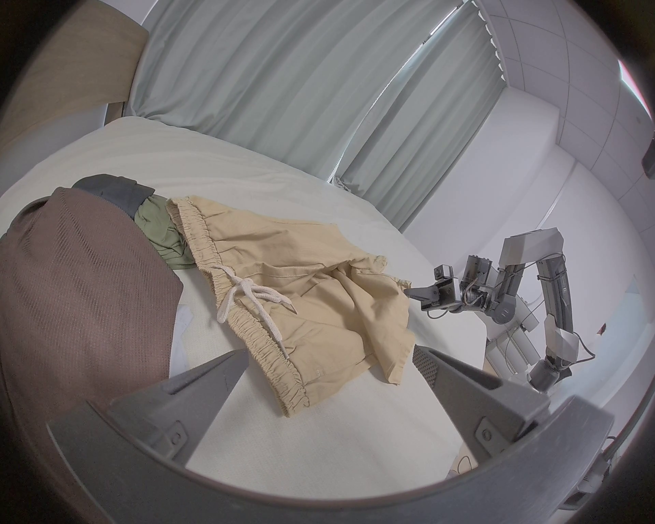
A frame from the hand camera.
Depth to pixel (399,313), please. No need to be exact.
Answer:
I'd say 302 mm.
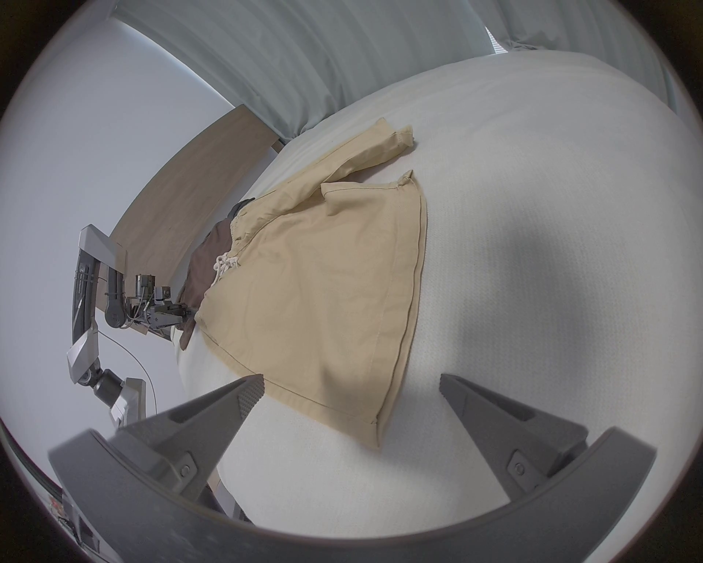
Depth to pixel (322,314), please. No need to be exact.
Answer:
I'd say 156 mm.
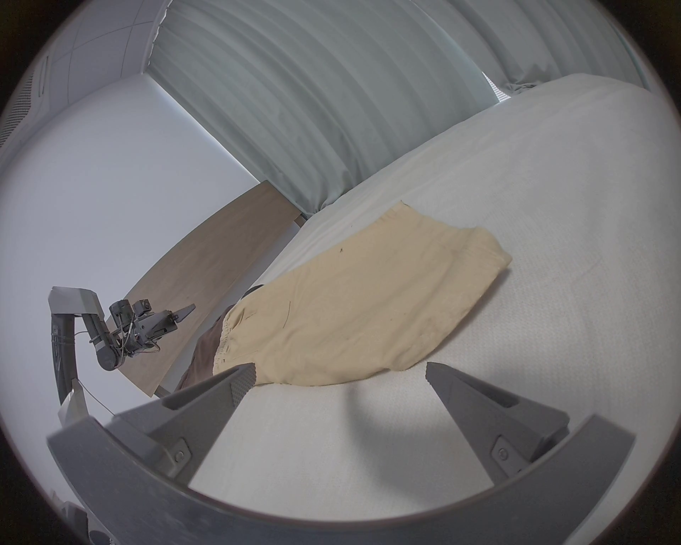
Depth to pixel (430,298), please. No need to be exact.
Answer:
I'd say 121 mm.
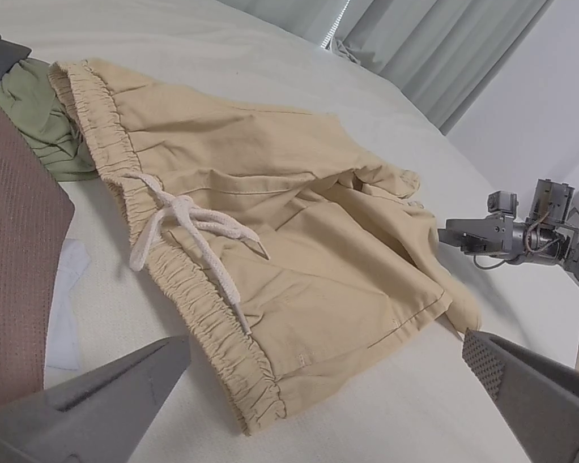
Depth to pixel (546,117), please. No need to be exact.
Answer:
I'd say 1450 mm.
